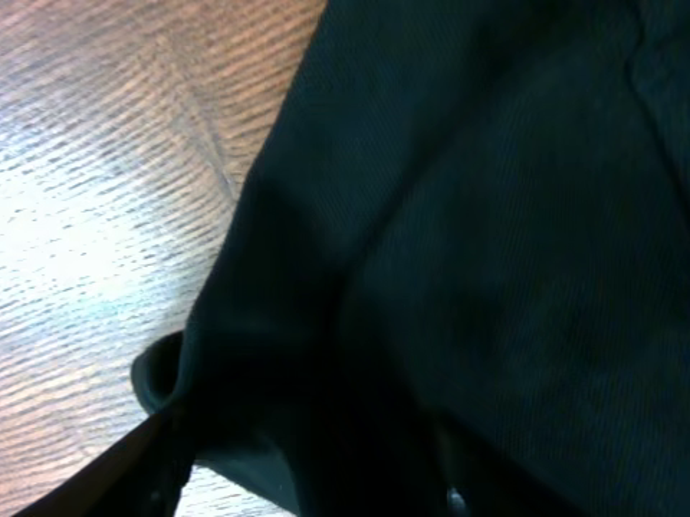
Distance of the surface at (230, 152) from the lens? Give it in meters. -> 0.106 m
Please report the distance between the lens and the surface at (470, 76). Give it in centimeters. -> 9.8 cm
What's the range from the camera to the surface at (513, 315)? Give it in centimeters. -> 11.3 cm
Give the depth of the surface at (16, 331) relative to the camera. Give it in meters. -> 0.124 m
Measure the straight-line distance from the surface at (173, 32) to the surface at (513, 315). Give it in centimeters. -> 10.0 cm
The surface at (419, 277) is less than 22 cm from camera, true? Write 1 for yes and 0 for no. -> 1
